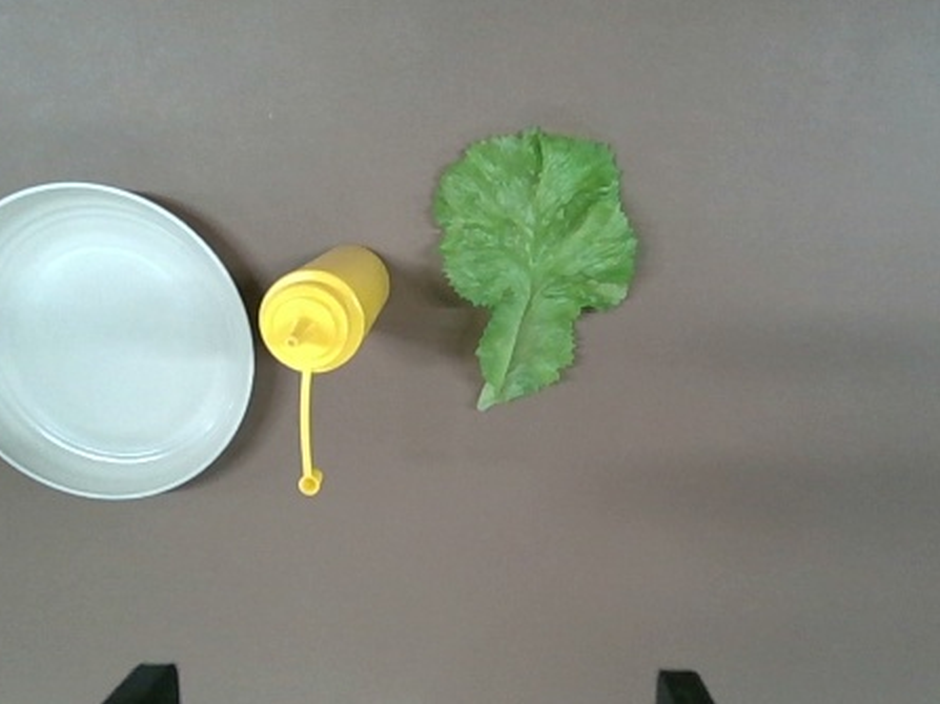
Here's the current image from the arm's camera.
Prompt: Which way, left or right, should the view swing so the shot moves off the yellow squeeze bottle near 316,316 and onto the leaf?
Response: right

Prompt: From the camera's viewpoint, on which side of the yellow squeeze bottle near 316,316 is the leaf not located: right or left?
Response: left

